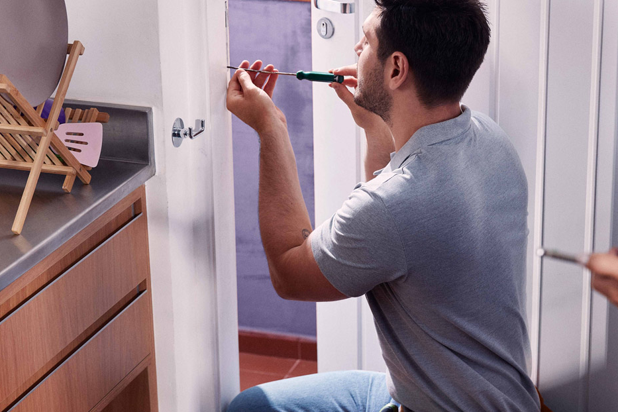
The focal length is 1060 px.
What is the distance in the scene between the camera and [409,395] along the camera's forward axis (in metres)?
1.84

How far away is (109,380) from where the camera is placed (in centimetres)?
199

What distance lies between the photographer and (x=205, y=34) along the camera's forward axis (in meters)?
1.96

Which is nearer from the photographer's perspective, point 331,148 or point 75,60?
point 75,60

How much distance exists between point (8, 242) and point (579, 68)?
1055 mm

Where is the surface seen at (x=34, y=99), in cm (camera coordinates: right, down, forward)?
(-47, -19, 185)

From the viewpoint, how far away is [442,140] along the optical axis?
1753 mm

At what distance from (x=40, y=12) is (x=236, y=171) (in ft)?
4.27

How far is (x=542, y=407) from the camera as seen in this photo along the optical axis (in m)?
2.03

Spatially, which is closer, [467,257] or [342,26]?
[467,257]

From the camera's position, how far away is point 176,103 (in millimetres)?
2000

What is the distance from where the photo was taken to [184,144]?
6.64ft

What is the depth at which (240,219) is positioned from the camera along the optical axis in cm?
316

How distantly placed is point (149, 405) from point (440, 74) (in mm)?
925

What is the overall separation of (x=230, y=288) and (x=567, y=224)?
720mm

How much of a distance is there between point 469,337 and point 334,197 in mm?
625

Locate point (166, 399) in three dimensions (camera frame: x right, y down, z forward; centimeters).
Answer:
(-29, 40, 220)

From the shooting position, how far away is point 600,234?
2.02 metres

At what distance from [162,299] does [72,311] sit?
336mm

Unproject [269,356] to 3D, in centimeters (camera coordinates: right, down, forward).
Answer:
(-12, 46, 330)

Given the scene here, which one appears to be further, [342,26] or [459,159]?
[342,26]
